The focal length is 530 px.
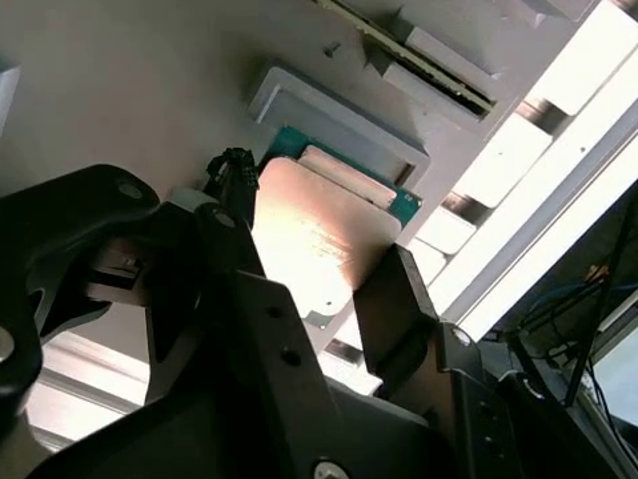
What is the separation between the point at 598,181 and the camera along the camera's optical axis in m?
0.196

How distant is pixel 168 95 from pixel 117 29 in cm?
2.3

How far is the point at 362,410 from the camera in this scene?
0.289ft

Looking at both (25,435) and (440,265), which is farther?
(440,265)

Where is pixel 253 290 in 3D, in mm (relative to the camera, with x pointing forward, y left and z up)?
(92, 12, -9)

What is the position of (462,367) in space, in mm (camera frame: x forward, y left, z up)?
(110, -30, -27)

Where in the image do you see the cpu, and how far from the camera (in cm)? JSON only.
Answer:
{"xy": [320, 245], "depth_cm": 15.2}

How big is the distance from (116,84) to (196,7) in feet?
0.114

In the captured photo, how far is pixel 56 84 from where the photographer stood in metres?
0.161

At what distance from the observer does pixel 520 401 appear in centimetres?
10.9

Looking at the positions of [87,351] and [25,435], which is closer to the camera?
[25,435]

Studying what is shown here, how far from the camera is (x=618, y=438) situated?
3.426ft

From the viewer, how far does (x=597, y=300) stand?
1123 millimetres

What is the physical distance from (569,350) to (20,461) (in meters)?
1.330

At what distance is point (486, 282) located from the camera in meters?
0.217

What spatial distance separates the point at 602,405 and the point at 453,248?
101.3 centimetres

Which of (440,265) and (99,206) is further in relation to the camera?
(440,265)

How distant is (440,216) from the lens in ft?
0.654
